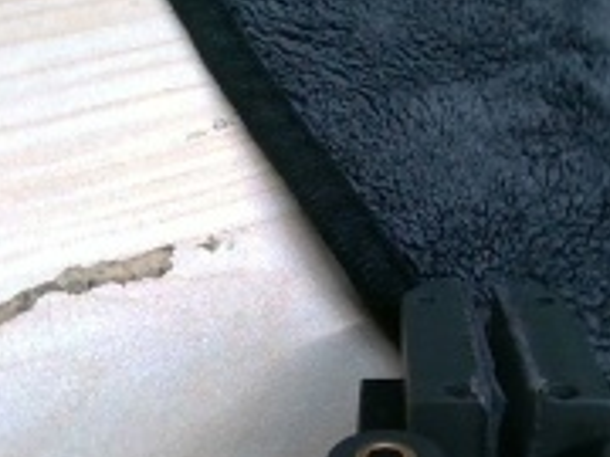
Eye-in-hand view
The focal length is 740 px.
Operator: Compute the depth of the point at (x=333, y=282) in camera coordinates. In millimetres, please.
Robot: 114mm
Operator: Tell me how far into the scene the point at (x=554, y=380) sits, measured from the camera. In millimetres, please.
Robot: 76mm
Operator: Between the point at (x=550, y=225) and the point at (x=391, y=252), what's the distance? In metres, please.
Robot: 0.028m
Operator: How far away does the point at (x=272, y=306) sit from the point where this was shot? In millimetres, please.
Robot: 118mm
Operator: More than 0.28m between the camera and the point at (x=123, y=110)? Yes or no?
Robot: no
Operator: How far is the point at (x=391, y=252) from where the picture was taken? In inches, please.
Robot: 4.1in
